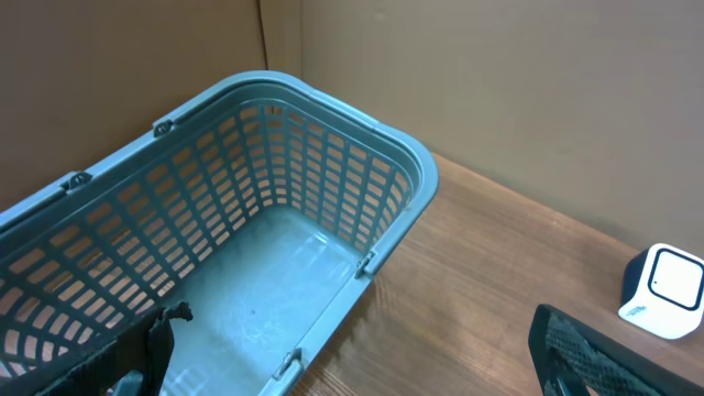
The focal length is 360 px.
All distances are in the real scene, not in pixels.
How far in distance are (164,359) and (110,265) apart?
415 millimetres

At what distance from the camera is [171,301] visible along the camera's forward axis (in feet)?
1.742

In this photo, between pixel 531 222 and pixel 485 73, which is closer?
pixel 485 73

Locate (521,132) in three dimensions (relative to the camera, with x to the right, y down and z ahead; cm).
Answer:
(32.3, -12.6, 67.7)

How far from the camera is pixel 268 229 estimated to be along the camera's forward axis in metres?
0.617

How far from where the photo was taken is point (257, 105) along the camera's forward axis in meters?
0.492

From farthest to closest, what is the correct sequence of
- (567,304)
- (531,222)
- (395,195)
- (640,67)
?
1. (531,222)
2. (567,304)
3. (640,67)
4. (395,195)

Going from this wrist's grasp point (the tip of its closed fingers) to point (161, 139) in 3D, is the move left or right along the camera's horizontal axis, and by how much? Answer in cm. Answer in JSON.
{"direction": "left", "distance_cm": 21.6}

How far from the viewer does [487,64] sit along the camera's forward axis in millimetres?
627

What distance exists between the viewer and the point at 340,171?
0.511 meters

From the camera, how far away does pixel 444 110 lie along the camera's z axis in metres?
0.739

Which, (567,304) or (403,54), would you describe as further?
(403,54)

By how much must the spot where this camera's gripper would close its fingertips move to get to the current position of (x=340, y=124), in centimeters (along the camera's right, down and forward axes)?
(-1.4, -12.7, 35.7)

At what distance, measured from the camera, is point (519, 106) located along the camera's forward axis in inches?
25.36

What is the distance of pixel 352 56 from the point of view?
77.8cm

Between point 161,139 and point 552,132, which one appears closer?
point 161,139

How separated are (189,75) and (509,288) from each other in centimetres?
67.0

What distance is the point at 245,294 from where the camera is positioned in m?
0.546

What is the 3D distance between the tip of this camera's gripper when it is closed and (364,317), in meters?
0.498

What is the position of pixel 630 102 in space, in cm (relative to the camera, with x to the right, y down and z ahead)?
(42.9, -14.8, 54.3)

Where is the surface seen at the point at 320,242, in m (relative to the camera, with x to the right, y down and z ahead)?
(-0.055, 0.075, 0.614)

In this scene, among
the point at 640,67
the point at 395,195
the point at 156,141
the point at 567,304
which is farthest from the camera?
the point at 567,304

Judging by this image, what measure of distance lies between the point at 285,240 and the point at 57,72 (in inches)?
15.20

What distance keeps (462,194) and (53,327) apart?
679 mm

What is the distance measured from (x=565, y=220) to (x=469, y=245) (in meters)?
0.223

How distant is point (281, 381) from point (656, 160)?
2.184ft

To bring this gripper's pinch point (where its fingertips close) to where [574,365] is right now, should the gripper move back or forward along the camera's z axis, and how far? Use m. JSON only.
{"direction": "back", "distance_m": 0.018}
